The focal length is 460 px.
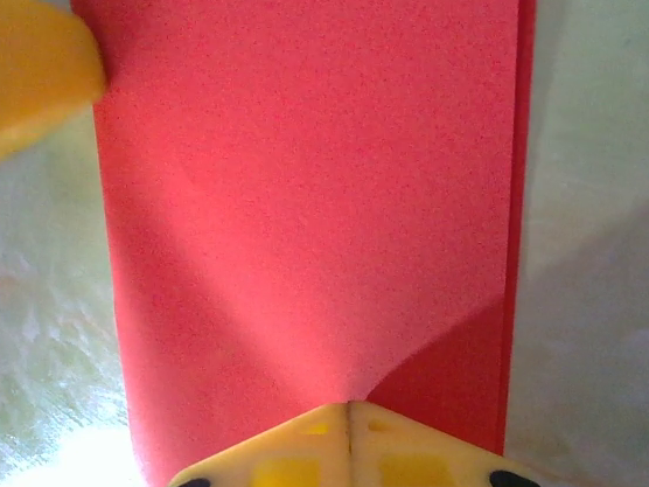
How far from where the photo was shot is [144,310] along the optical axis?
0.399ft

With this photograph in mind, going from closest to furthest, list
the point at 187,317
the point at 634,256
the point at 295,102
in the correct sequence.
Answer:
the point at 634,256 < the point at 295,102 < the point at 187,317

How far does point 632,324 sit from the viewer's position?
64 millimetres

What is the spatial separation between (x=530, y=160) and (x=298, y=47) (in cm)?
4.4

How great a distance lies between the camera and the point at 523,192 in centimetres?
6.7

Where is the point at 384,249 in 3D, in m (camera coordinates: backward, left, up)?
(-0.081, -0.011, -0.001)

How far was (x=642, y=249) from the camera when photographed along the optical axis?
6.1cm

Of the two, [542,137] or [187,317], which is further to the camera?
[187,317]

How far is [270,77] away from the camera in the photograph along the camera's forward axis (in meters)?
0.08

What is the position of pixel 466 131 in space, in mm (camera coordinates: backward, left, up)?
(-69, -22, 17)

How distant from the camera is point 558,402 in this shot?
0.07 metres

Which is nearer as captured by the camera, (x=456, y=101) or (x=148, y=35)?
(x=456, y=101)

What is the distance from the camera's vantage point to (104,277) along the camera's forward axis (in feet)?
0.42

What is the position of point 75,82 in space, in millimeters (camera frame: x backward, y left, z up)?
(-96, 52, 34)

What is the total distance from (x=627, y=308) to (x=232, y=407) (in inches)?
3.48

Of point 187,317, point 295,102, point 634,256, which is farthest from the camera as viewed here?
point 187,317

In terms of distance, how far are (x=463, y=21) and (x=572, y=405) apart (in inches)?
2.43

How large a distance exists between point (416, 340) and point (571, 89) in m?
0.05

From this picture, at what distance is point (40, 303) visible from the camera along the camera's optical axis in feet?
0.49

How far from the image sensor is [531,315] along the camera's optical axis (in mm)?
71

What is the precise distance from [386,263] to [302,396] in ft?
0.13

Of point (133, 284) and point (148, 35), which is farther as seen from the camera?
point (133, 284)

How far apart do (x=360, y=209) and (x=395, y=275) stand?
0.01 meters
